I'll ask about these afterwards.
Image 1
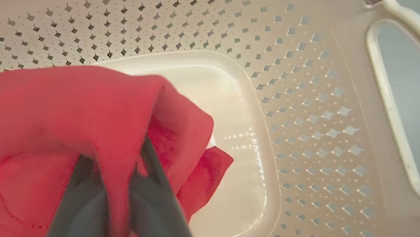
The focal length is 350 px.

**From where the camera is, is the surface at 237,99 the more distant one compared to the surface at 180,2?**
yes

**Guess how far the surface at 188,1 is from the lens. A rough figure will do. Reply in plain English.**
The range from the camera to the surface at 188,1 is 22 cm.

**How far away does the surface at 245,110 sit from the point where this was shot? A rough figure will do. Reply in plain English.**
The surface at 245,110 lies at roughly 28 cm from the camera.

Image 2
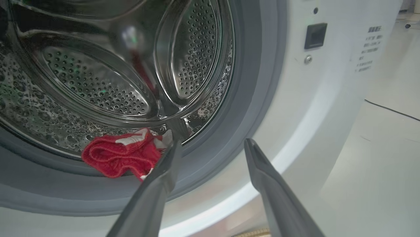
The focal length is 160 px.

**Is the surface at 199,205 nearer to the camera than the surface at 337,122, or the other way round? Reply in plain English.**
From the camera's viewpoint, the closer of the surface at 337,122 and the surface at 199,205 is the surface at 337,122.

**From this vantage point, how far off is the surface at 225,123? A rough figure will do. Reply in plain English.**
The scene depth at the surface at 225,123 is 19 cm.

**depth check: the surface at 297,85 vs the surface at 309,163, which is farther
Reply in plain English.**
In this photo, of the surface at 297,85 and the surface at 309,163, the more distant one is the surface at 309,163.

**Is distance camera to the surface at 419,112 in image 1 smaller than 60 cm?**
yes

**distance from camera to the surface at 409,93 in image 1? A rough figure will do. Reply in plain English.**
The surface at 409,93 in image 1 is at a depth of 35 cm.

